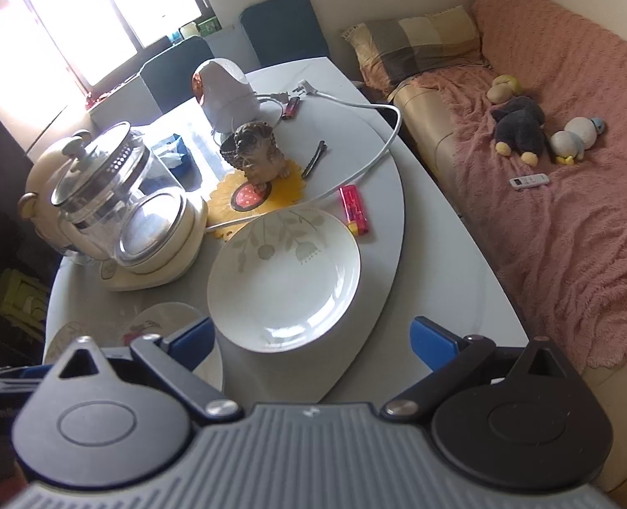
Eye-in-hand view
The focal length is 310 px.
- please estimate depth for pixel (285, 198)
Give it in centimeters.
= 45.8
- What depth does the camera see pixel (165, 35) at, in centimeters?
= 121.5
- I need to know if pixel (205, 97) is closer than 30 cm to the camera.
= no
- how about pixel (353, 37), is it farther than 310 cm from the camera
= no
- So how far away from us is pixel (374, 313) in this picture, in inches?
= 12.7
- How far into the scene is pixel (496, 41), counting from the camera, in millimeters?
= 1054
